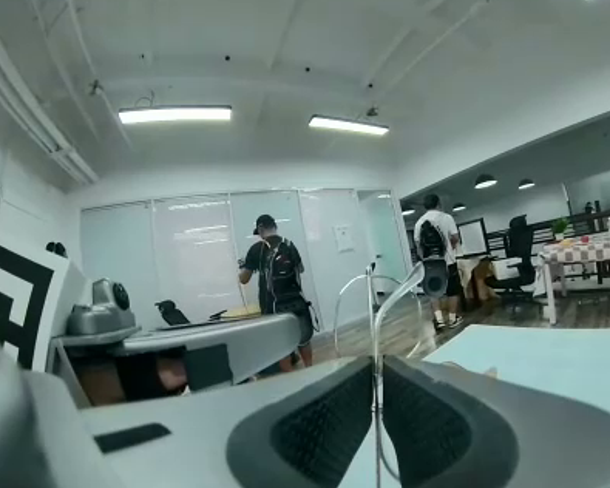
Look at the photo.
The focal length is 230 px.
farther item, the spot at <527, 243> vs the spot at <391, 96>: the spot at <391, 96>
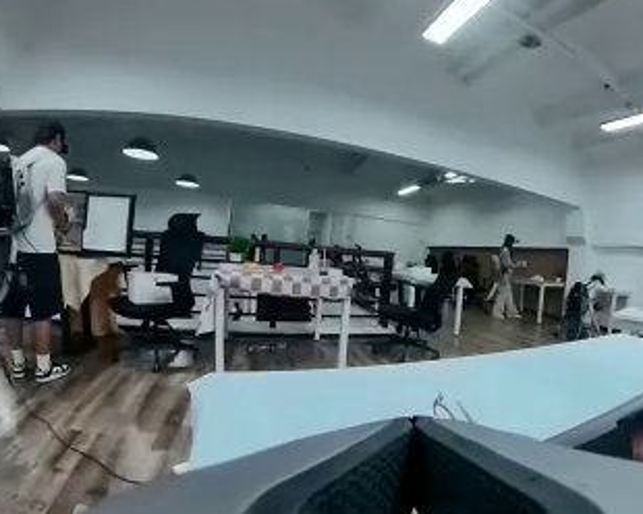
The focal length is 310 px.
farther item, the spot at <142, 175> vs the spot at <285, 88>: the spot at <142, 175>
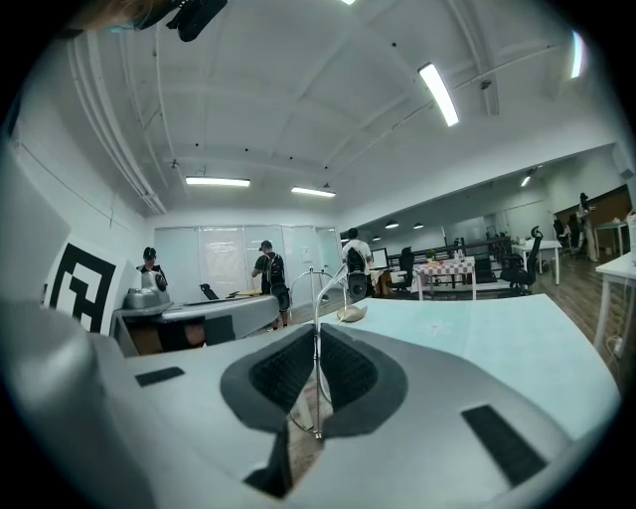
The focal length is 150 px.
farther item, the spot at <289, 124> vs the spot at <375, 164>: the spot at <375, 164>
